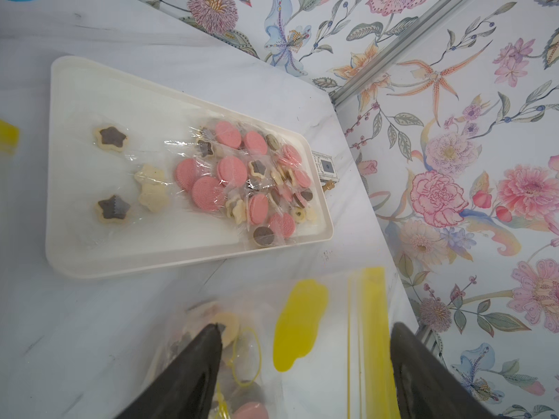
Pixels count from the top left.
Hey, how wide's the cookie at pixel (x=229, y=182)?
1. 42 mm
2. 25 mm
1.
